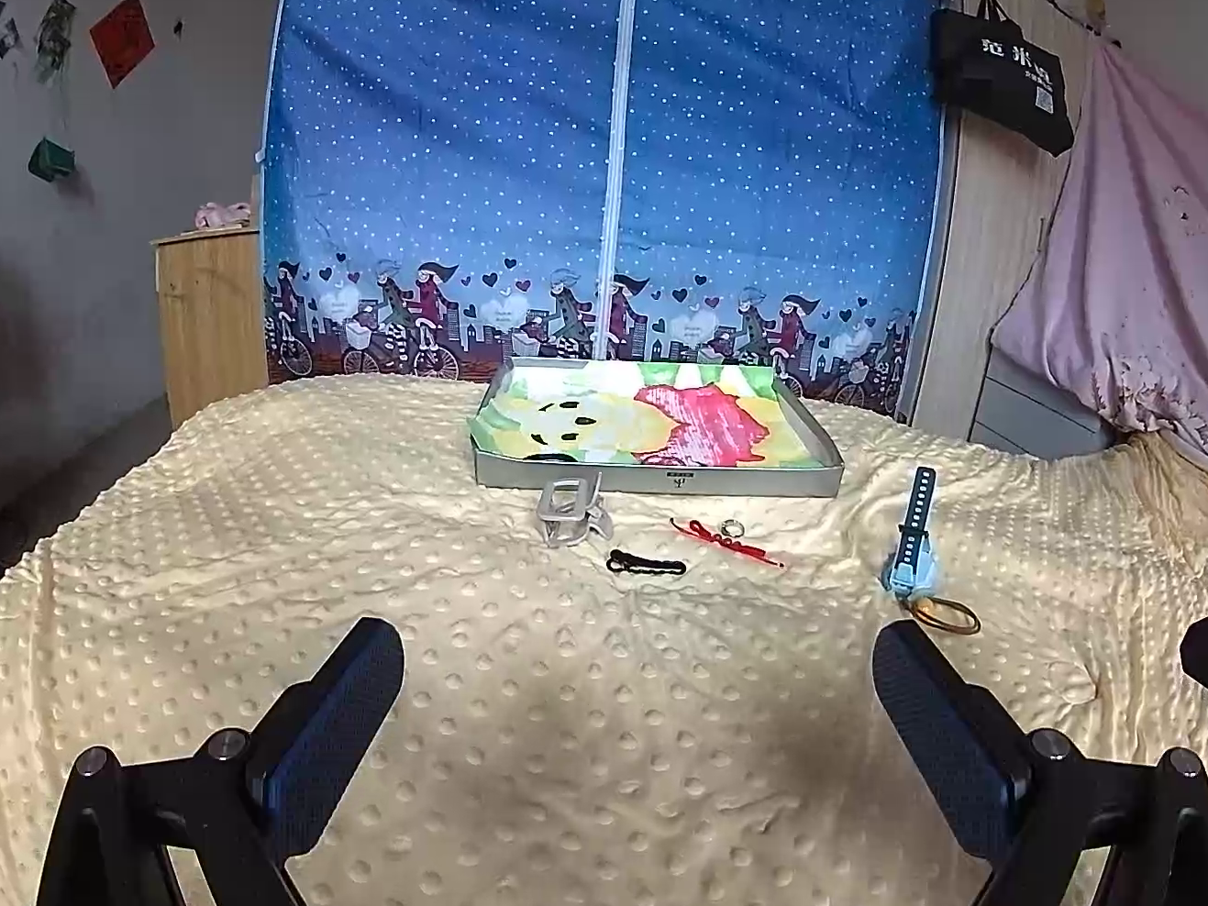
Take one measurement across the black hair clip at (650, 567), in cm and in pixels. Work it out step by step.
Physical size ≈ 5.7 cm
Endpoints: (607, 559), (683, 574)
Apparent size = √((683 - 607)² + (574 - 559)²) = 77 px
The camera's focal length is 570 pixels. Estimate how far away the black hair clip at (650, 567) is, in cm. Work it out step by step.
Distance from the camera = focal length × physical size / apparent size = 570 × 5.7 / 77 = 42.2 cm
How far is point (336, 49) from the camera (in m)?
0.830
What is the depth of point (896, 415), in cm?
137.7
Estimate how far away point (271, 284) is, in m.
1.027
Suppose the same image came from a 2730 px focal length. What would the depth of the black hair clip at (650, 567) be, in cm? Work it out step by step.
Distance from the camera = focal length × physical size / apparent size = 2730 × 5.7 / 77 = 202.1 cm
